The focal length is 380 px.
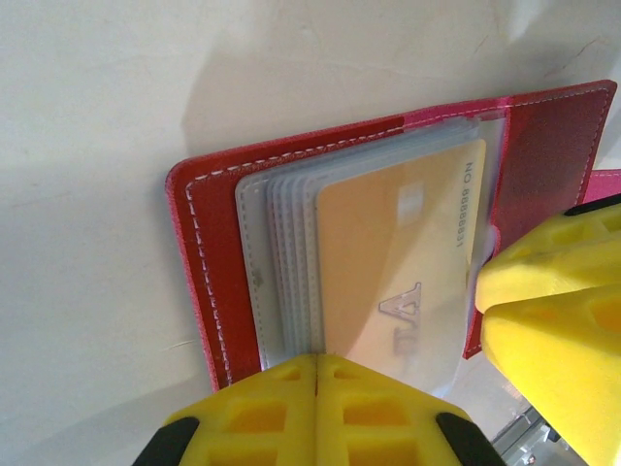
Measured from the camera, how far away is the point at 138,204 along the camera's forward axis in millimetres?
67

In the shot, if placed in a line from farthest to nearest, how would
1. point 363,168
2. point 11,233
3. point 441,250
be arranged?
point 441,250, point 363,168, point 11,233

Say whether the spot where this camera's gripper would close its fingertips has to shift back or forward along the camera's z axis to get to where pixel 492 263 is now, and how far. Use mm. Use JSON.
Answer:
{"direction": "forward", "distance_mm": 23}

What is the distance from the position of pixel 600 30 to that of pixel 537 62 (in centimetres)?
4.1

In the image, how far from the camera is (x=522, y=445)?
0.285 metres

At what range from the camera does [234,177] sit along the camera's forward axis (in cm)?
7.0

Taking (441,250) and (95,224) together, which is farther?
(441,250)

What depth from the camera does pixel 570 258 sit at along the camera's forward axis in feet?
0.328

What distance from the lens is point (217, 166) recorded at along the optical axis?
2.66 inches

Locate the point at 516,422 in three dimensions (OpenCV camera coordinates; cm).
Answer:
(14.1, 13.1, 25.9)

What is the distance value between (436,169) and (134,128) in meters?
0.065

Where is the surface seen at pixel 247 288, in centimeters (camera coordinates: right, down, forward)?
(-1.3, 1.1, 7.8)

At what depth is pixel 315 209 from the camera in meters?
0.074

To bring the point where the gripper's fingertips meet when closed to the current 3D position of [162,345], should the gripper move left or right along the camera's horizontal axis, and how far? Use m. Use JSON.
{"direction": "left", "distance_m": 0.032}

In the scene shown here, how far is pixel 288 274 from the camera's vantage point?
78mm

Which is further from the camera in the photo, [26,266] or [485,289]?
[485,289]

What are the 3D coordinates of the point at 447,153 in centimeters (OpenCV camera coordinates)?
(3.3, -1.9, 9.1)

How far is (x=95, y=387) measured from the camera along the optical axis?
7.4 centimetres

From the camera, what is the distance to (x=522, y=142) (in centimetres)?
12.0

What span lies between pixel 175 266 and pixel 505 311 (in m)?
0.077

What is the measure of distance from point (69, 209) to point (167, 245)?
0.057ft

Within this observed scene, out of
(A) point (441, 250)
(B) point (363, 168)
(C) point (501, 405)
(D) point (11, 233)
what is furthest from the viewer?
(C) point (501, 405)

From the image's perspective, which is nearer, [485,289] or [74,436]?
[74,436]

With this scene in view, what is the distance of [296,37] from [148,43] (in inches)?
1.08

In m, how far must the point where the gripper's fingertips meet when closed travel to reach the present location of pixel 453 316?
0.050

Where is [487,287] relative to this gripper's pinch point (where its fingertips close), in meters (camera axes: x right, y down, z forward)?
(0.052, -0.018, 0.022)

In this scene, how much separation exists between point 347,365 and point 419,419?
2.3 centimetres
